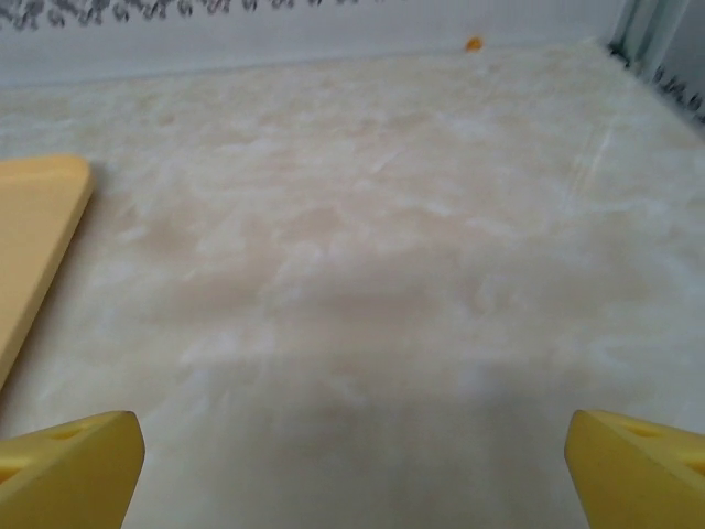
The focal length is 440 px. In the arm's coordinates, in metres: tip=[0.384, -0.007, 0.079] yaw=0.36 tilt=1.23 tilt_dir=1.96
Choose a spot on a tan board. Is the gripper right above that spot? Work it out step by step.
Tan board: pixel (45, 192)
Spot straight below the gripper: (370, 521)
Offset right in the picture ≈ -0.203 m
Offset up in the picture ≈ 0.188 m
Picture right, in the arm's axes = (cos(yaw), sin(yaw)) = (cos(0.36), sin(0.36)) = (0.936, 0.352)
Picture up, in the arm's axes = (-sin(yaw), cos(yaw)) = (-0.352, 0.936)
Move = offset right × picture right + offset up × picture up = -0.203 × (0.936, 0.352) + 0.188 × (-0.352, 0.936) = (-0.256, 0.105) m
New position = tip + move = (0.384, -0.007) + (-0.256, 0.105) = (0.128, 0.098) m
Length of the move = √((-0.256)² + 0.105²) = 0.277 m
Lined up (within 0.02 m)? 0.277 ≥ 0.02, so no
